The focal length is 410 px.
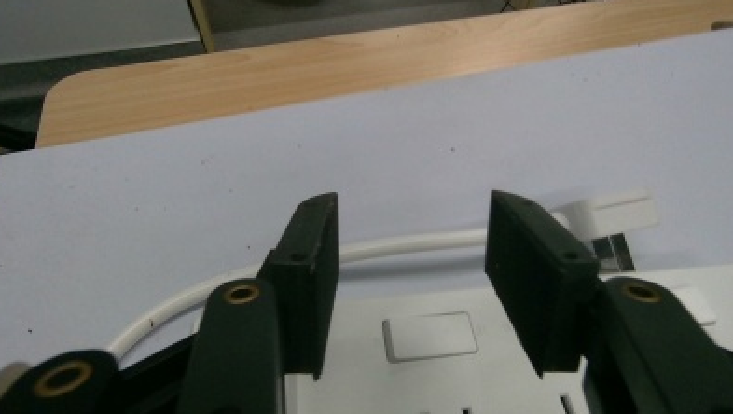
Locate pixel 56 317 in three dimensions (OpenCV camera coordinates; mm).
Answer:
(-120, 43, 157)

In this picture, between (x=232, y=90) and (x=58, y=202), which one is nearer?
(x=58, y=202)

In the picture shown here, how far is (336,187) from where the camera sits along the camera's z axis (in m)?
0.20

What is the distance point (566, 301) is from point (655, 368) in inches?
0.82

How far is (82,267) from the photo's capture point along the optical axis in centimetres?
17.0

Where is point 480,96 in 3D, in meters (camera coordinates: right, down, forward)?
(0.070, -0.069, 0.248)

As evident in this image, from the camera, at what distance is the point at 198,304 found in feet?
0.53

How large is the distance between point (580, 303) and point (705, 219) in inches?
7.23

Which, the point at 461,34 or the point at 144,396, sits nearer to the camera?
the point at 144,396

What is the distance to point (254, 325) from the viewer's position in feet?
0.20

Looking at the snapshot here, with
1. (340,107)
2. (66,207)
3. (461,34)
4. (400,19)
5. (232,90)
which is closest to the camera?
(66,207)

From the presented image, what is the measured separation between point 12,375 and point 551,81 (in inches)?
12.07

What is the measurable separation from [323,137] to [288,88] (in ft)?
0.25

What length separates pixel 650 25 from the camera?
0.35 metres

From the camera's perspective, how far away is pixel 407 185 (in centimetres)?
20.4

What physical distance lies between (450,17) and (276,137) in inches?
57.96

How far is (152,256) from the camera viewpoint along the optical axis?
0.17 meters

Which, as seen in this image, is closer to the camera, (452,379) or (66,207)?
(452,379)

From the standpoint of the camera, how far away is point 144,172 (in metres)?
0.20

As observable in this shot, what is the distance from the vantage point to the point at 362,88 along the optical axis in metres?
0.28

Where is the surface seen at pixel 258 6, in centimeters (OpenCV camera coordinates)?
(-39.6, -73.5, 147.0)

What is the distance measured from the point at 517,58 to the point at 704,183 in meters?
0.16

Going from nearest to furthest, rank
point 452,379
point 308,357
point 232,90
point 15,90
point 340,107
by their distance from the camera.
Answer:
point 308,357
point 452,379
point 340,107
point 232,90
point 15,90
